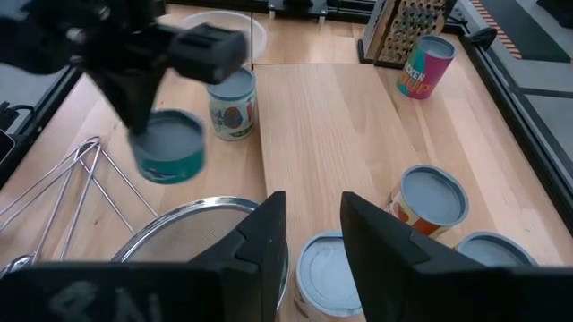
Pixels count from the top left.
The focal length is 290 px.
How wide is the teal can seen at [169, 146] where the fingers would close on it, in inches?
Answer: 2.3 in
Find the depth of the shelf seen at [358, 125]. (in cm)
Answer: 39.5 cm
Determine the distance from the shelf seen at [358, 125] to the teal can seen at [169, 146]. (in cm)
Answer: 24.8 cm
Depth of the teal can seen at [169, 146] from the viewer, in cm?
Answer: 25.0 cm
